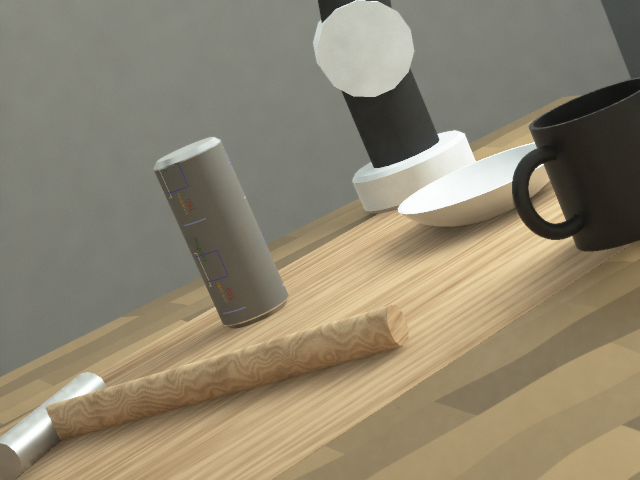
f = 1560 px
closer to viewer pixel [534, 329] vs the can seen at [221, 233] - pixel [534, 329]
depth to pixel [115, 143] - 4560 millimeters
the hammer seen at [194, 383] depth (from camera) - 959 millimeters
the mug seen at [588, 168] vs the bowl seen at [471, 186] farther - the bowl
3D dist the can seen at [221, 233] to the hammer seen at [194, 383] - 180 millimeters
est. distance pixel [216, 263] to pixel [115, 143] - 3494 millimeters
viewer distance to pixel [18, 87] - 4542 millimeters
